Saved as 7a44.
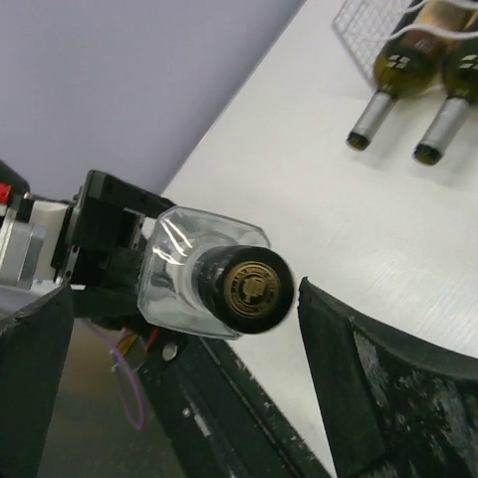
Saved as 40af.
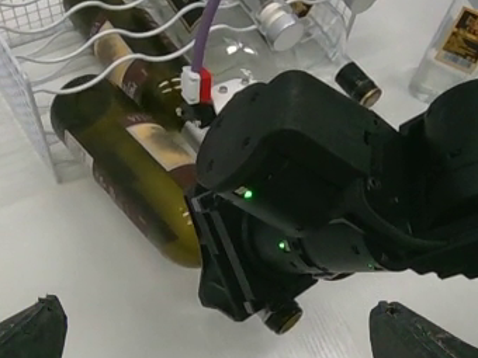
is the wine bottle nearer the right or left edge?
Left
